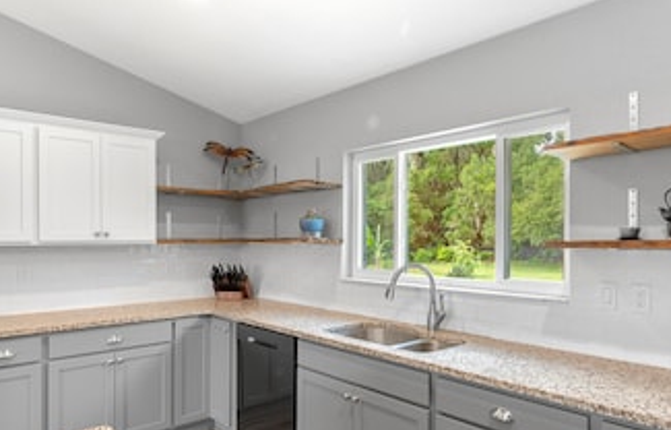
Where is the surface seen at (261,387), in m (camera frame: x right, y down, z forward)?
(-0.45, 1.06, 3.05)

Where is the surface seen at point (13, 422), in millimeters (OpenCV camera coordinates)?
(-1775, 1150, 2723)

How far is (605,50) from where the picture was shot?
2.38 m

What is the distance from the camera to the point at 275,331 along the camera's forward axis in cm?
297

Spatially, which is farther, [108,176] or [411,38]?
[108,176]

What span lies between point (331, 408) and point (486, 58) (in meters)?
2.01

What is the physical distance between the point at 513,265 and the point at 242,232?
99.9 inches

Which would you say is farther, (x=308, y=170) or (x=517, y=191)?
(x=308, y=170)

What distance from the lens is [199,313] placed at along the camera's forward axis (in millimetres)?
3492

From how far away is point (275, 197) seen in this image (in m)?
4.23

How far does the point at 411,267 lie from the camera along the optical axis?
2834 millimetres

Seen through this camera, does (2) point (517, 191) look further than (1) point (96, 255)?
No

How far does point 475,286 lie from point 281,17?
1.83 m

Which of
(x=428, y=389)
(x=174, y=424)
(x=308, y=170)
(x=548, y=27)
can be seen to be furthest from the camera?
(x=308, y=170)

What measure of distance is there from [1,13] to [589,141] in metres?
3.65

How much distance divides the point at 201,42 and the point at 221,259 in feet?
5.99

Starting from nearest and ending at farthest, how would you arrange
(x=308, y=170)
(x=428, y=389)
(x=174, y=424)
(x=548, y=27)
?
1. (x=428, y=389)
2. (x=548, y=27)
3. (x=174, y=424)
4. (x=308, y=170)

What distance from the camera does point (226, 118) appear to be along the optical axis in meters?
4.57

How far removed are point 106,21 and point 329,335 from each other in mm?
2409

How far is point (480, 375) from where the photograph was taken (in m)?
1.93

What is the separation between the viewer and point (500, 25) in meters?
2.71

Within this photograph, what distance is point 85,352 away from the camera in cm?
302

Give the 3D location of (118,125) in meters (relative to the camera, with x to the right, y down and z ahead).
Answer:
(-1.59, -0.63, 3.85)
